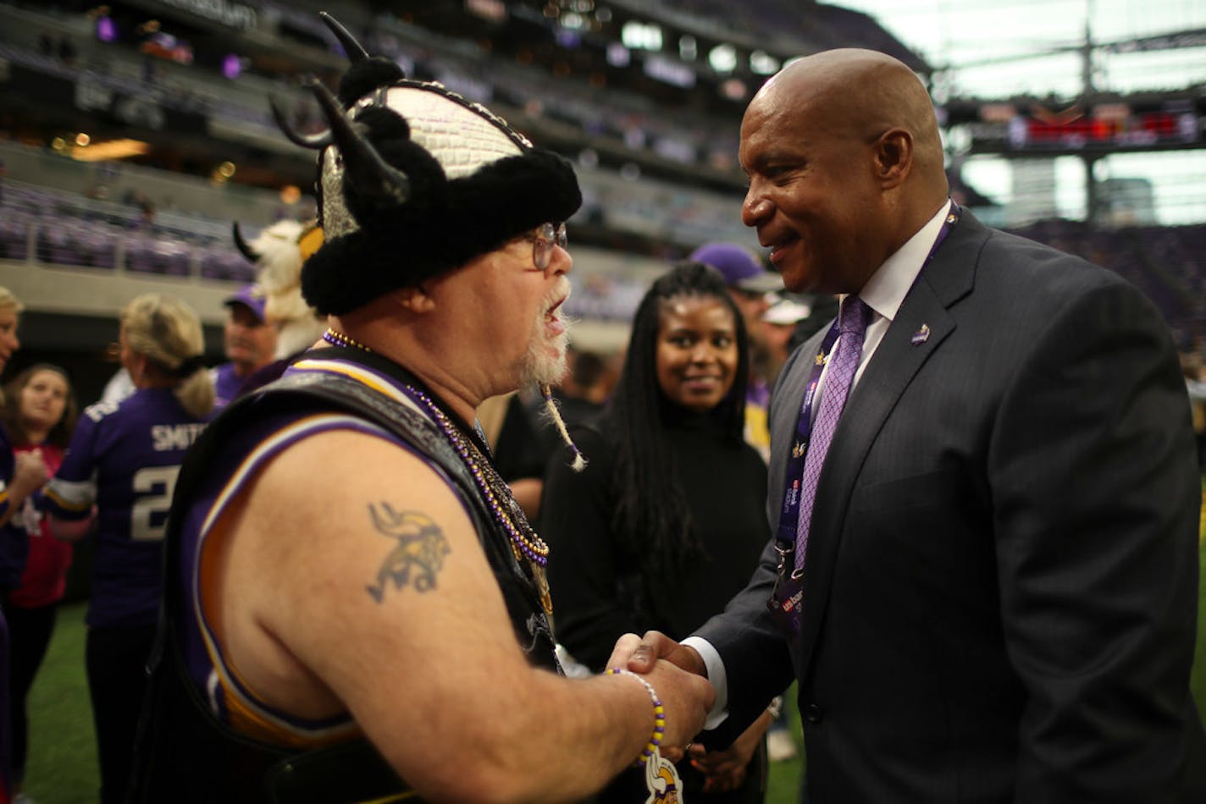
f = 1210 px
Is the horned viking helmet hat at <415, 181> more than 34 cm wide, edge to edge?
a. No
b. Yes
a. No
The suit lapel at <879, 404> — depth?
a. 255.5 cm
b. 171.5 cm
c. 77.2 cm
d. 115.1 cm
d. 115.1 cm
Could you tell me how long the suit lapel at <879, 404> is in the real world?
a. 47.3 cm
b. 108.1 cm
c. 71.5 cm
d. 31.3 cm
a. 47.3 cm
